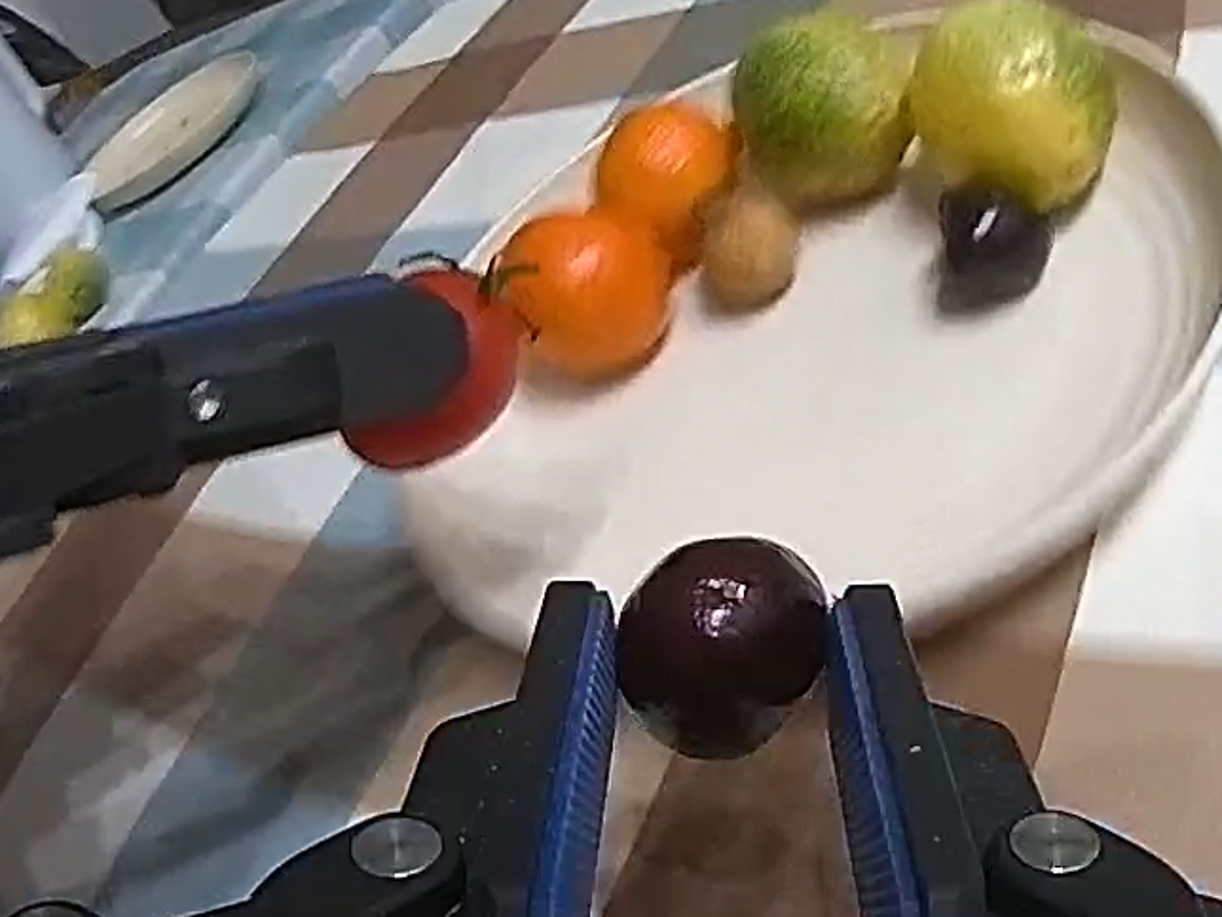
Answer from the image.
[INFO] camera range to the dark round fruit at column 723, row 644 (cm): 11
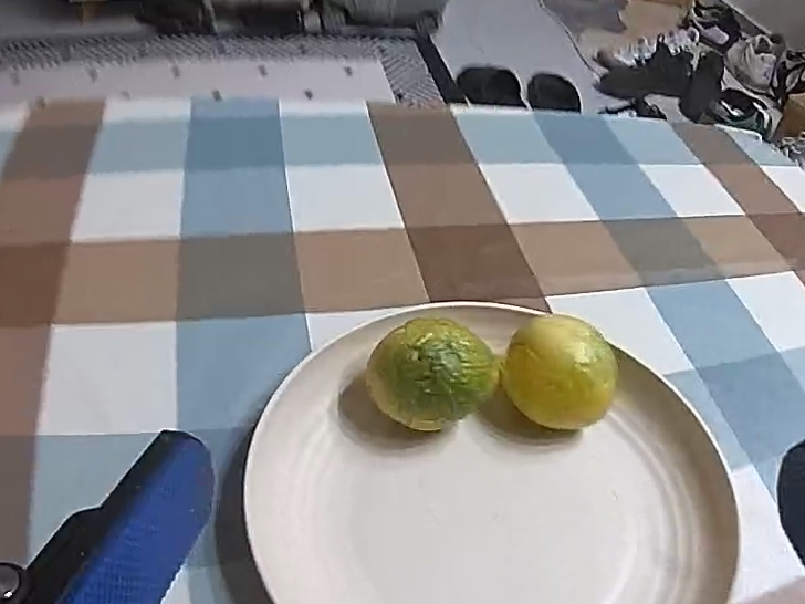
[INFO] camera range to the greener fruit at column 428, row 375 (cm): 25
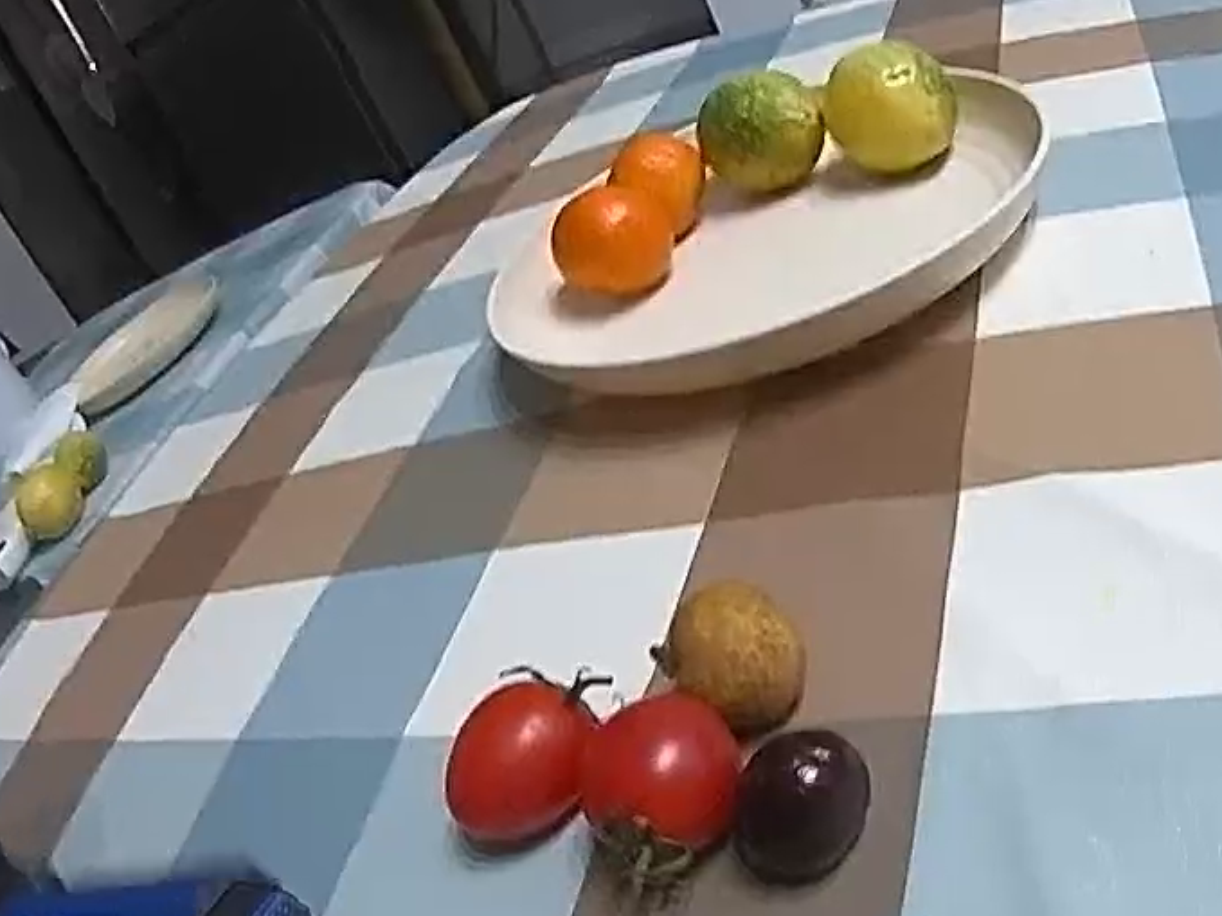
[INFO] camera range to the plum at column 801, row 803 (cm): 18
